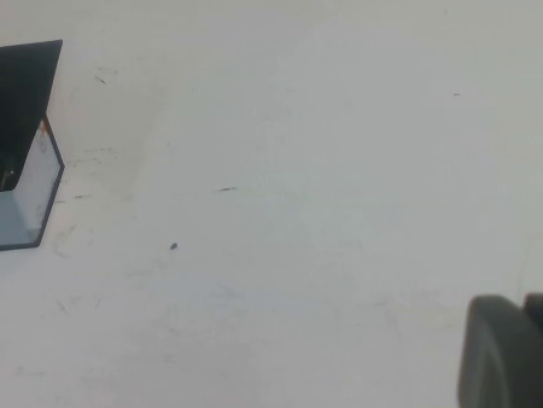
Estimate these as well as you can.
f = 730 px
Say whether the spot at pixel (46, 174) is located less than 60 centimeters from the camera that shot this. Return a boolean.
True
What depth would a depth sensor at the camera report for the spot at pixel (387, 327)? Give it in cm.
30.4
If I'm looking through this camera, how far away is the spot at pixel (65, 231)? Give it in cm.
37.6
Guess how far the spot at pixel (325, 12) is from the lens. Give it in cm.
53.6
